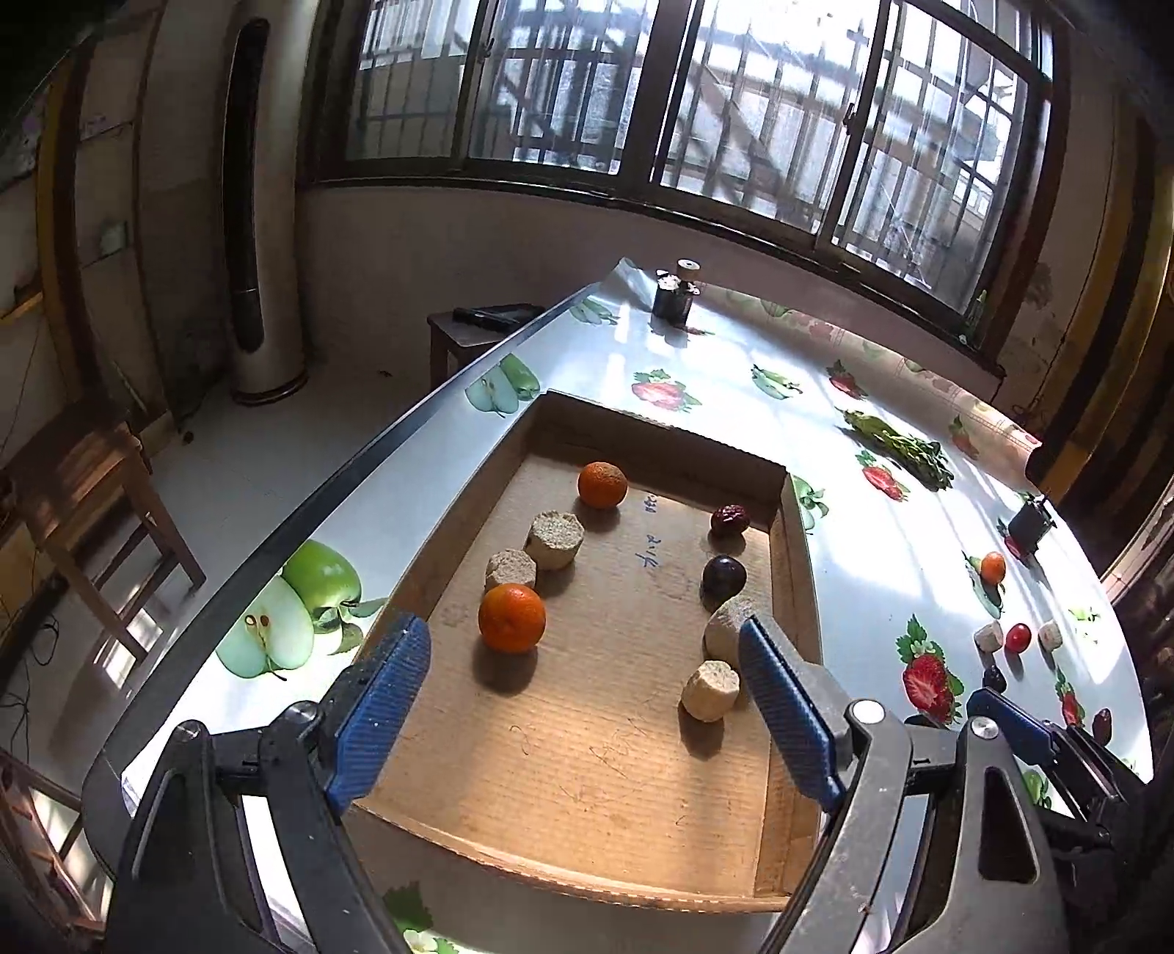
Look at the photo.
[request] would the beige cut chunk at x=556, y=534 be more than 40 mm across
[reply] Nope.
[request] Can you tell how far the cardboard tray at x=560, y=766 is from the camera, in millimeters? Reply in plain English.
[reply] The cardboard tray at x=560, y=766 appears at a camera distance of 174 mm.
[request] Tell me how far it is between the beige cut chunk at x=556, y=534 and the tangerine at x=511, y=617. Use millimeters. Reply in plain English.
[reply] The Euclidean distance from the beige cut chunk at x=556, y=534 to the tangerine at x=511, y=617 measures 63 mm.
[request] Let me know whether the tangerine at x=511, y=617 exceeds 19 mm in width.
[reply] Yep.
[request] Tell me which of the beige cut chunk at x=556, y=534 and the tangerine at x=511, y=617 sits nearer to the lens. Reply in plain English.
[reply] For the beige cut chunk at x=556, y=534 versus the tangerine at x=511, y=617, closer to the camera is the tangerine.
